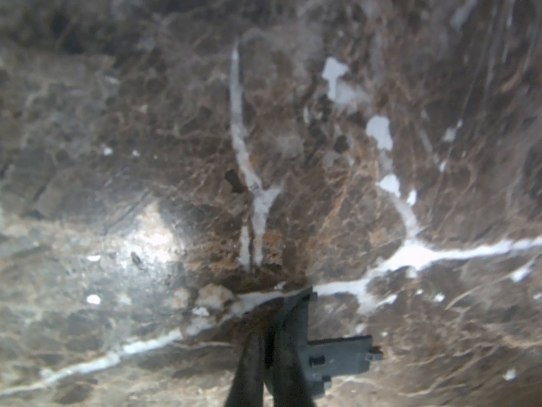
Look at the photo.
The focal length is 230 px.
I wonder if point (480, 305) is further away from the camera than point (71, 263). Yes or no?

Yes.

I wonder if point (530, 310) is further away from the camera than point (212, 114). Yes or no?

Yes.

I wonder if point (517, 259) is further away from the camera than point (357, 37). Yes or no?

Yes.

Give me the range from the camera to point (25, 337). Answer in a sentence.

Looking through the camera, point (25, 337) is about 8.5 cm away.

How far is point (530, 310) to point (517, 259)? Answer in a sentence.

As the crow flies, point (530, 310) to point (517, 259) is 3.1 cm.

